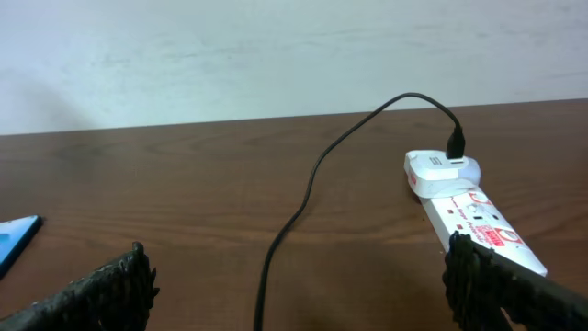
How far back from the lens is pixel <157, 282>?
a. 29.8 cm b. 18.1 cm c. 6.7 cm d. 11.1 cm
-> a. 29.8 cm
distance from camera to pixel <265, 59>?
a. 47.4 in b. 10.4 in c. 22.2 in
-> c. 22.2 in
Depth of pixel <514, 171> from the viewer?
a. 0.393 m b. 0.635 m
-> a. 0.393 m
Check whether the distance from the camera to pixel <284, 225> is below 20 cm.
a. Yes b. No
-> b. No
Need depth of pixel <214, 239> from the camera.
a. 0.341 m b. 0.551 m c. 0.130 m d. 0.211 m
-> a. 0.341 m
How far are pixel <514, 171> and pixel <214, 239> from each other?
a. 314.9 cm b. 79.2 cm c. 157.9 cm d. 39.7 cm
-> d. 39.7 cm
